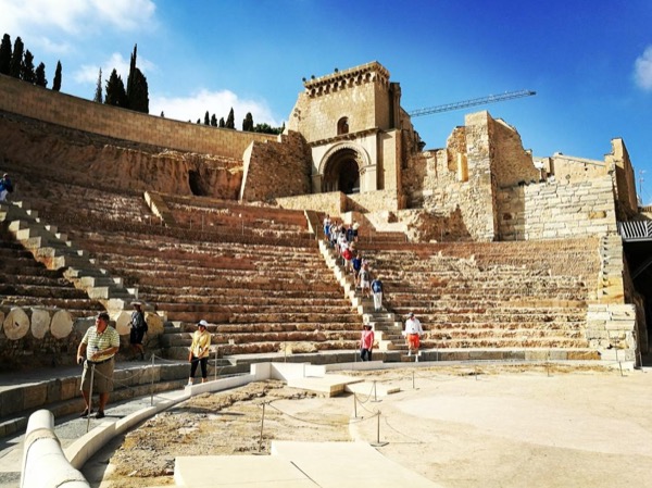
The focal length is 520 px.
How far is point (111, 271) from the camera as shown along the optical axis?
470 inches

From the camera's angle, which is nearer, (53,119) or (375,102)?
(53,119)

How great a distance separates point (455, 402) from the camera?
683 centimetres

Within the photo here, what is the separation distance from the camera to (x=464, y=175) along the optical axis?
25812 mm

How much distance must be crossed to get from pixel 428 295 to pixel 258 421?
1040 cm

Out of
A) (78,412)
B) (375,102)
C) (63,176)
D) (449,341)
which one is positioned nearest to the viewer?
(78,412)

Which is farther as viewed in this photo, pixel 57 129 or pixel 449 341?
pixel 57 129

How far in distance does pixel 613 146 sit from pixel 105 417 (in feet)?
90.5

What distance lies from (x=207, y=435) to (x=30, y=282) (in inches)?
261

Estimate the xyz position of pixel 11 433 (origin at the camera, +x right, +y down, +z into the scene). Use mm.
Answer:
(-2793, 1679, 4625)

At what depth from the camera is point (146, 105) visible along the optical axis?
35.5 m

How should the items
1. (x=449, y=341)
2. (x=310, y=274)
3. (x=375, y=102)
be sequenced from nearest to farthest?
(x=449, y=341), (x=310, y=274), (x=375, y=102)

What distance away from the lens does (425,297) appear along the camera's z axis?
15.2 metres

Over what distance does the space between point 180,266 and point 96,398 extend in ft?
25.1

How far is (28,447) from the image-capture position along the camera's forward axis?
8.52 feet

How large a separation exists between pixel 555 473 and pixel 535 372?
21.9 feet

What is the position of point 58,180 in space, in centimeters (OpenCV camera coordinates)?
(-1032, -243, 2008)

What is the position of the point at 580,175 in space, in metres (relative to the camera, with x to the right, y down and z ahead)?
(13.23, -3.55, 27.05)

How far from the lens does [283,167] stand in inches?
1187

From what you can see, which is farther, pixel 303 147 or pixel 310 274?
pixel 303 147

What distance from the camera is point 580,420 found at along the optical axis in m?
5.81

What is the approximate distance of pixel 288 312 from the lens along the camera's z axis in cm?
1261

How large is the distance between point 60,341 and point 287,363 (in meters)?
3.61
